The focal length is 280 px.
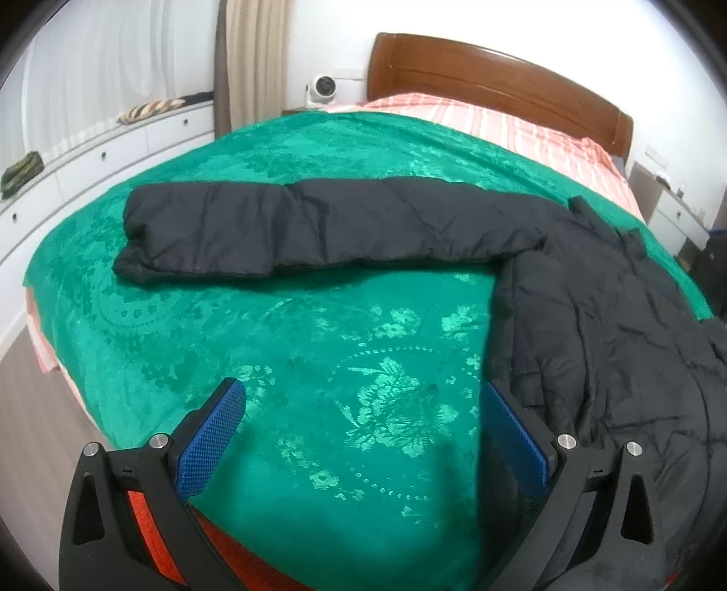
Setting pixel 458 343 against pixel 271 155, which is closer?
pixel 458 343

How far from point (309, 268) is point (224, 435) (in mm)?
141

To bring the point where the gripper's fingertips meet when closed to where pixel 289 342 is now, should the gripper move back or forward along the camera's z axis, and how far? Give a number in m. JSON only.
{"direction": "forward", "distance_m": 0.046}

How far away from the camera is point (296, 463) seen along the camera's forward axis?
0.125 m

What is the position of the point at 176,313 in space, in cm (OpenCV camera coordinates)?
(-13.9, 0.7, 17.8)

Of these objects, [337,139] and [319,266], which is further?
[337,139]

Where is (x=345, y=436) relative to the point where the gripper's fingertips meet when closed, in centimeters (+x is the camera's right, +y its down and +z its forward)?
(-0.8, 3.7, 0.8)

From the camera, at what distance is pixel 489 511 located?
105 millimetres

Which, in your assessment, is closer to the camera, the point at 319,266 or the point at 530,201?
the point at 319,266

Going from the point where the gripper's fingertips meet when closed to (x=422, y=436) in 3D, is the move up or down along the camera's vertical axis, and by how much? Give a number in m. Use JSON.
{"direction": "down", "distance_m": 0.039}

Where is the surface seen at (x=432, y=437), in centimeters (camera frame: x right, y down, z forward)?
(4.0, 7.5, 14.1)

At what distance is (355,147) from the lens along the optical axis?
501 millimetres

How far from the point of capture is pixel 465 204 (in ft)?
0.915

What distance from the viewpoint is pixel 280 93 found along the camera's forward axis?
68.32 inches

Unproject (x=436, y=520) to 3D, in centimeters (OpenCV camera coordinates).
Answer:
(3.8, 11.1, 10.8)

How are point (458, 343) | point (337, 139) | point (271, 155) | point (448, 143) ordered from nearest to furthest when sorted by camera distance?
point (458, 343) → point (271, 155) → point (337, 139) → point (448, 143)

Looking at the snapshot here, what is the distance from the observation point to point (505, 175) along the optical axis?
54.6cm

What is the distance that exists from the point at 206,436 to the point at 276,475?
0.215 ft

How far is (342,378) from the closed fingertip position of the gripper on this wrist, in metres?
0.036

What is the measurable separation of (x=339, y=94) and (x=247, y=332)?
7.353 ft

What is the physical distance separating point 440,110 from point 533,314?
1478mm

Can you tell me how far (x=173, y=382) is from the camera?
144 mm

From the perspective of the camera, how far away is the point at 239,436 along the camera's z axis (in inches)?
5.12

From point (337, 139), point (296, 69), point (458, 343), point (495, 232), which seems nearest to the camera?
point (458, 343)

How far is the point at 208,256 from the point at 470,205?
261mm

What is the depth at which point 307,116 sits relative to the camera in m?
0.840

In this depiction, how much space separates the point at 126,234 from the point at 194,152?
442 millimetres
